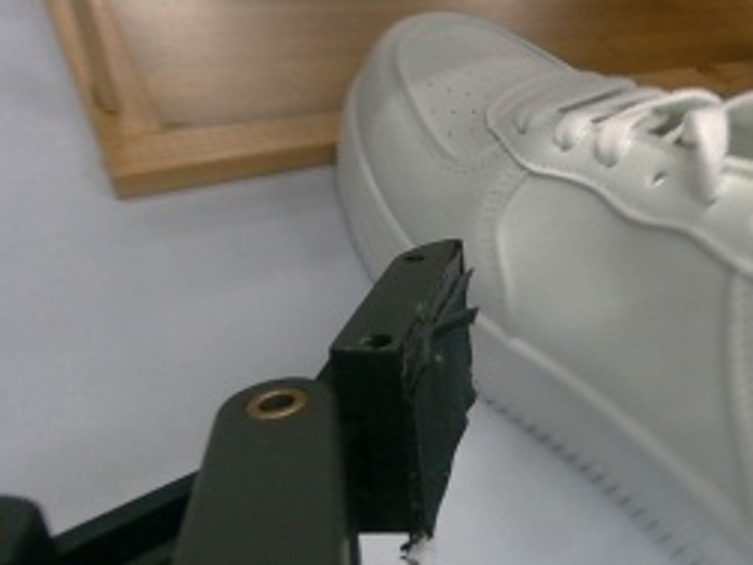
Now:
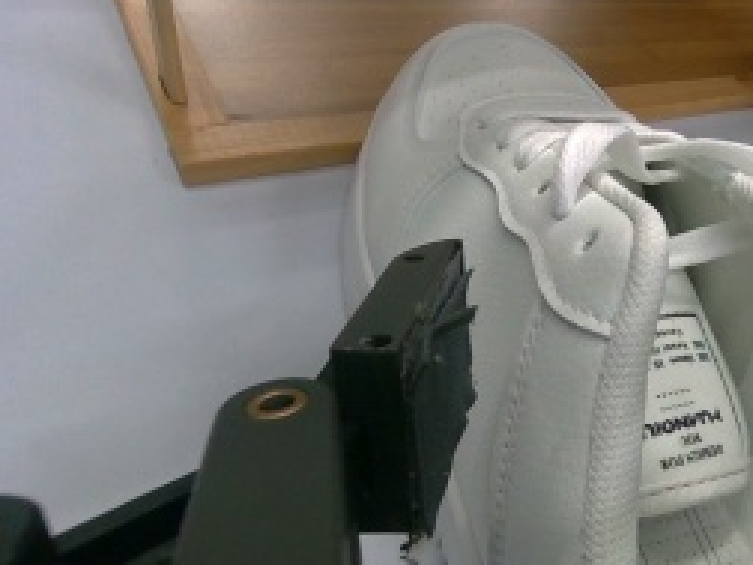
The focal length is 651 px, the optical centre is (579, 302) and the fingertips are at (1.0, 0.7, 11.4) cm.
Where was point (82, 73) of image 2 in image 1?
[9, 82]
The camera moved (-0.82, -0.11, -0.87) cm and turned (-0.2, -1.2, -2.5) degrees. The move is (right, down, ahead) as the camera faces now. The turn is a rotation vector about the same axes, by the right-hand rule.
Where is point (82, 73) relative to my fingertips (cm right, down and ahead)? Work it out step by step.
Same point in image 1: (9, 82)
Lens distortion: small
Corrected for the turn = (9, 82) rotated by (0.2, 1.2, 2.5) degrees = (42, 59)
Shift in x = 42 - 82 = -40 px
Pixels from centre = 42 - 579 = -537 px
Depth = (focal length * move right - pixels from centre * move ahead) / shift = (651 * (-0.82) - (-537) * (-0.87)) / (-40) = (-533.82 - 467.19) / (-40) = -1001.01 / (-40) = 25.0 cm
Right of the camera ≈ -19.3 cm
Down from the camera ≈ -8.9 cm
Offset = (right, down, depth) - fingertips = (-19.3, -8.9, 25.0) - (1.0, 0.7, 11.4) = (-20.3, -9.6, 13.6) cm
Between the fingers? no
